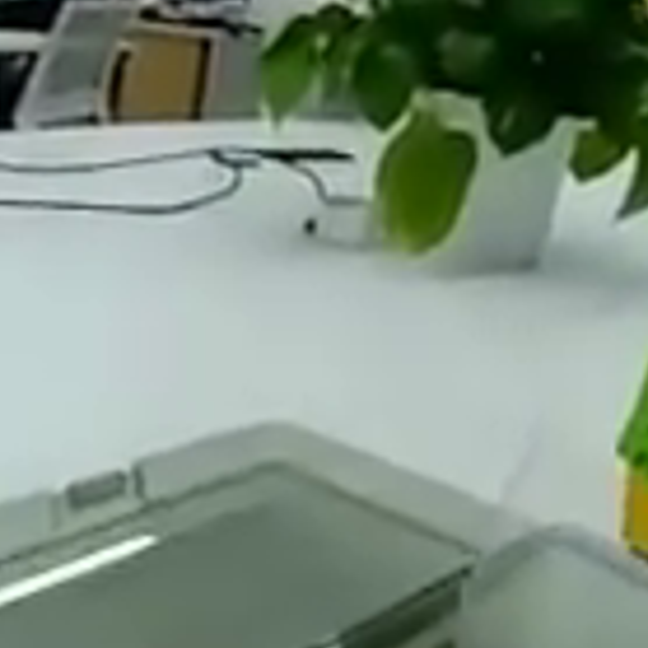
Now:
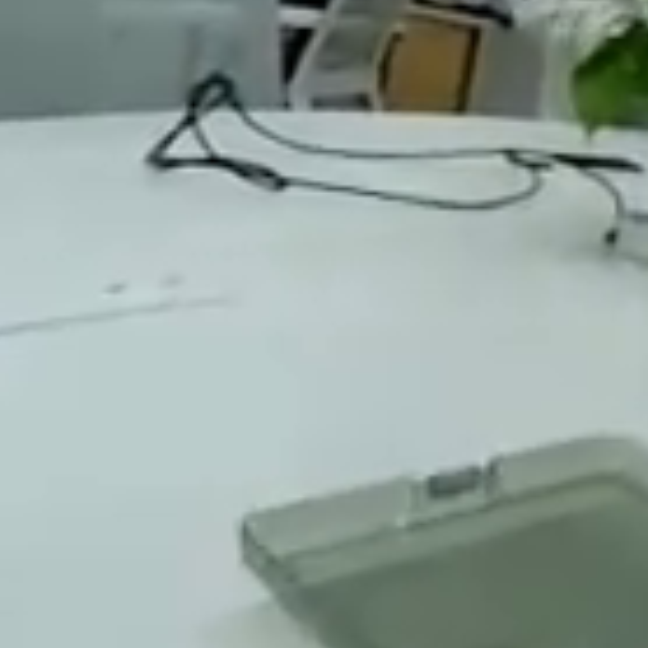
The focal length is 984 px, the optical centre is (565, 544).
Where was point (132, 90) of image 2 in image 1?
out of view
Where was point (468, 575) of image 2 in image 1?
[100, 591]
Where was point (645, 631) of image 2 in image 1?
[293, 631]
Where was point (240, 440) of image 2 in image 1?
out of view
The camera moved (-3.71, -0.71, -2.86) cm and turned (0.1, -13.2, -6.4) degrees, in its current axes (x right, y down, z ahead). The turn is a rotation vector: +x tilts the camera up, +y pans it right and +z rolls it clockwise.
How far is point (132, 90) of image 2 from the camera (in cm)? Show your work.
Match in image 1: out of view, so can't triangulate
Depth by eye: about 98.8 cm
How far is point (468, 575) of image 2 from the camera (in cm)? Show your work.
Match in image 1: (100, 591)
Lens distortion: too large to triangulate
Depth by eye: about 29.0 cm
